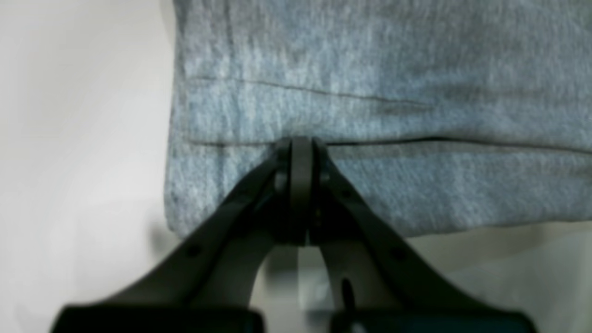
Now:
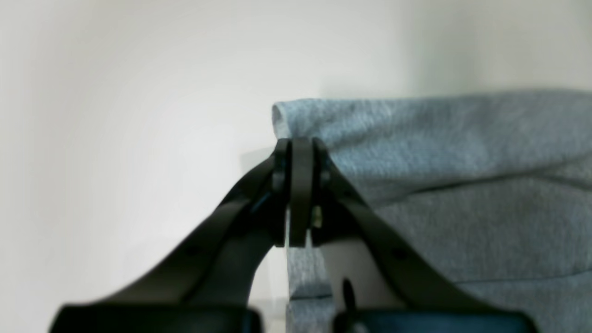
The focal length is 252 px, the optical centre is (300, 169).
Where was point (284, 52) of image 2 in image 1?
out of view
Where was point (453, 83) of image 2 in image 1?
out of view
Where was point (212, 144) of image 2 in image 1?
out of view
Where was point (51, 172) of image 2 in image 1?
out of view
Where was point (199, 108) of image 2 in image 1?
out of view
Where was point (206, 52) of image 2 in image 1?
out of view
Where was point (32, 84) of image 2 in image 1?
out of view
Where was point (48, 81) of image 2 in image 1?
out of view
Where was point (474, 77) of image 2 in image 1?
out of view
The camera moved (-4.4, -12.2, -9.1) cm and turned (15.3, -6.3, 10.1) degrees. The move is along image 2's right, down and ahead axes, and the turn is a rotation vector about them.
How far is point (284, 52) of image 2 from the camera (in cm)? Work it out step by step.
In image 1: out of view, so can't triangulate
Depth ≈ 21.2 cm
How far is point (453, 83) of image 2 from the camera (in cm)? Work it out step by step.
In image 1: out of view, so can't triangulate
Depth ≈ 21.1 cm
